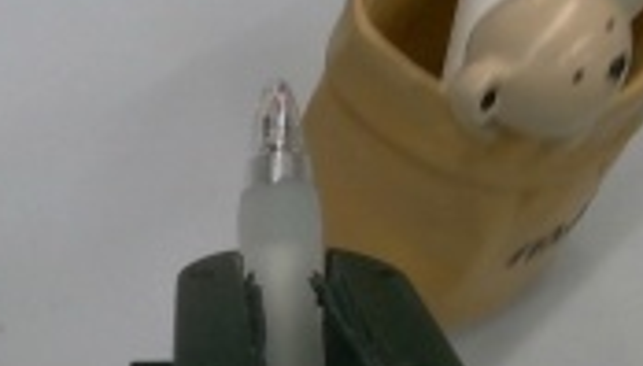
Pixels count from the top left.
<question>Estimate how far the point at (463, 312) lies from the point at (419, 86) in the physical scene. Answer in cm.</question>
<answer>6.8 centimeters</answer>
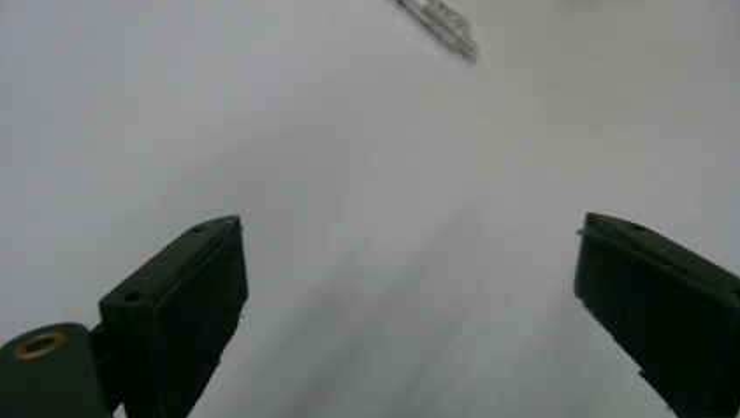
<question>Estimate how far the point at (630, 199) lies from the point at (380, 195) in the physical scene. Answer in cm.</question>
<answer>10.0 centimeters</answer>
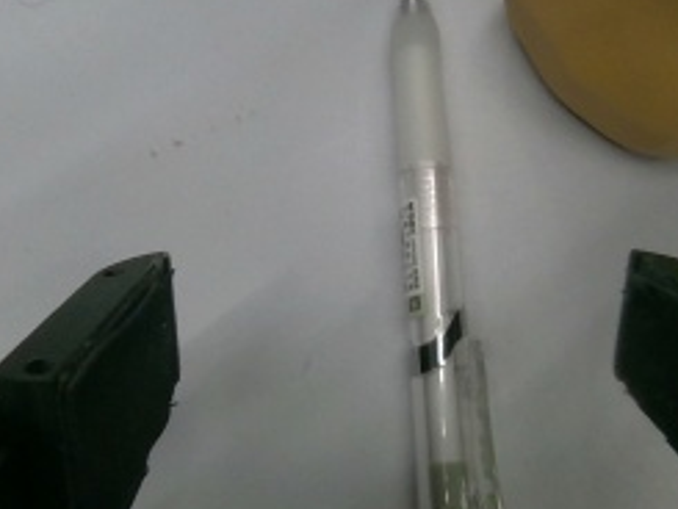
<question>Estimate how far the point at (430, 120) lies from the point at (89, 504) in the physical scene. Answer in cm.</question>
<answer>10.2 centimeters</answer>
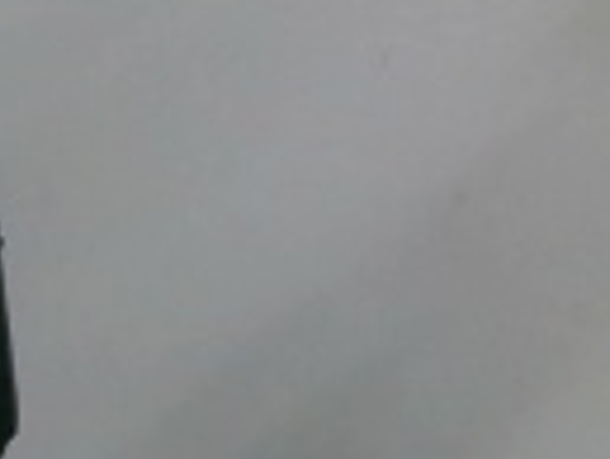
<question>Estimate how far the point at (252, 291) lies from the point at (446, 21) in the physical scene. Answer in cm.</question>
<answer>6.9 centimeters</answer>
